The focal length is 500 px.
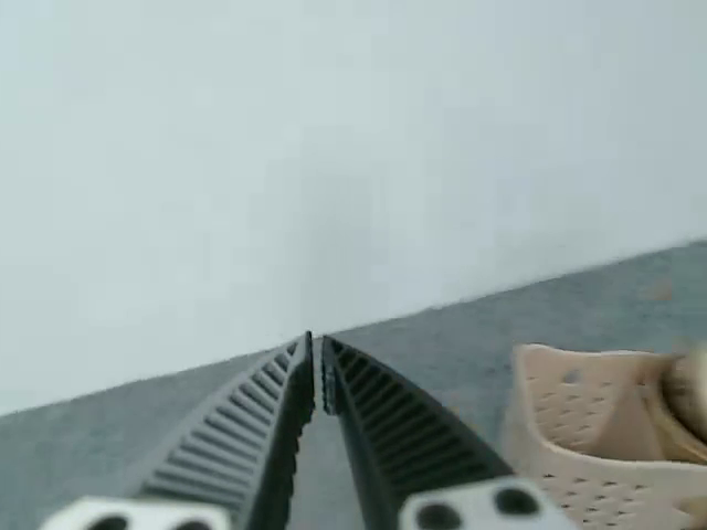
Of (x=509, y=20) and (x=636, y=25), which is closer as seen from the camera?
(x=509, y=20)

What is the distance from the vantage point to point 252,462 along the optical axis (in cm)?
8.7

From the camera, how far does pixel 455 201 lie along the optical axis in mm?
488

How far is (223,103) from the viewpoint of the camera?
0.365 meters

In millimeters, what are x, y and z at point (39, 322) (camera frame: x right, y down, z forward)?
(-266, 49, 427)

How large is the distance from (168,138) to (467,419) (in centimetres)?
34.4

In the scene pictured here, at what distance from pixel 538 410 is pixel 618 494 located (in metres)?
0.079

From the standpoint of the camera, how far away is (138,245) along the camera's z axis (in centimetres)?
41.2

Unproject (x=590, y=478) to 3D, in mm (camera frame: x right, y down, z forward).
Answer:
(123, 110, 258)

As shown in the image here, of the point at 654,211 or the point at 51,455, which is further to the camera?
the point at 654,211

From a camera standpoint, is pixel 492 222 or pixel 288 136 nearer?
pixel 288 136

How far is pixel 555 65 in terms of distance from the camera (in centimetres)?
43.1

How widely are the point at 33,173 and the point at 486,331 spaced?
1.411 feet

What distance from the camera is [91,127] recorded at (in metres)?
0.347

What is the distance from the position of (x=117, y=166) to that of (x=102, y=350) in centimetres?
18.9

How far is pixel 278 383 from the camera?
108 millimetres

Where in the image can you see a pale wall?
(331,167)

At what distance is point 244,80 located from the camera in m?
0.359

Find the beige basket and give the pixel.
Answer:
[574, 442]
